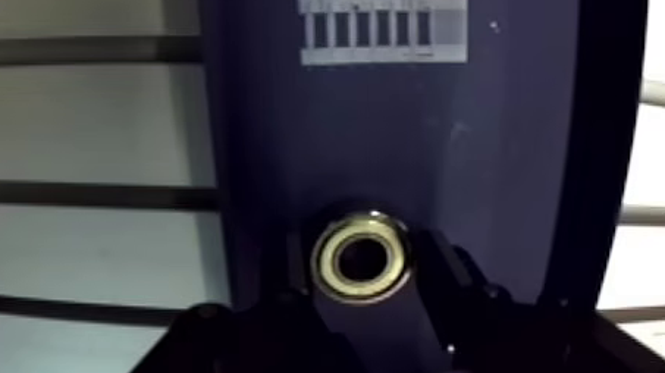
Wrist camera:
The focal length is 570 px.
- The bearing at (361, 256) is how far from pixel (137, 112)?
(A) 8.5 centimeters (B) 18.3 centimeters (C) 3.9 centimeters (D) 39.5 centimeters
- A
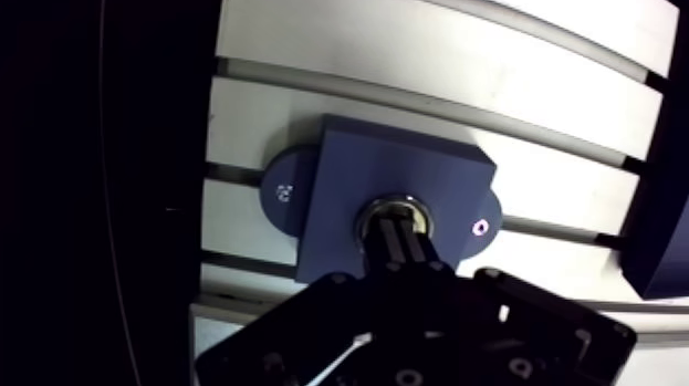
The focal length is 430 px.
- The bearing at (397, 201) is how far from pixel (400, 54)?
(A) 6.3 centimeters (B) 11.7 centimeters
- A
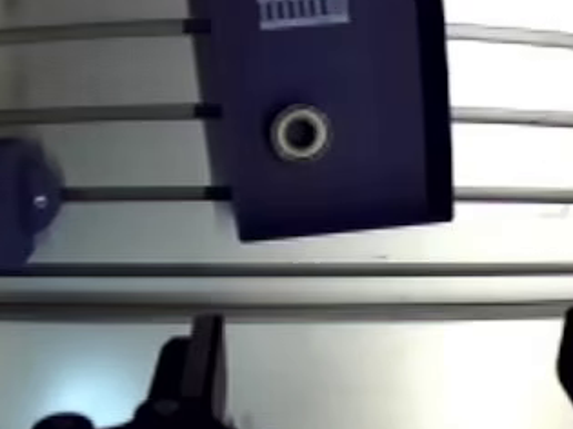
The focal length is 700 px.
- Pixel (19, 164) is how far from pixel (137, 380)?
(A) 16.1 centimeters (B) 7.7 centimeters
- A
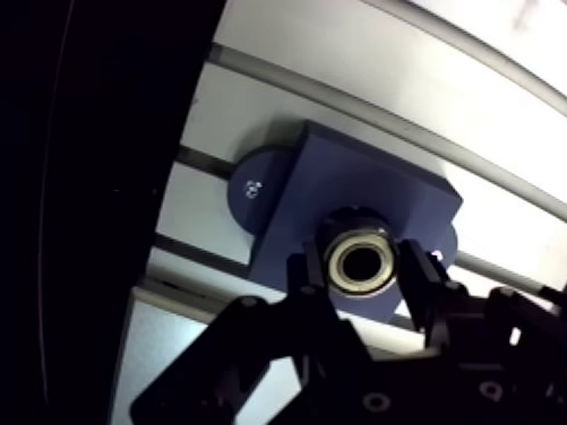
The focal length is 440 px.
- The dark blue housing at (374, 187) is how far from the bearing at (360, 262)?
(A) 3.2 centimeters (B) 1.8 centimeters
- A
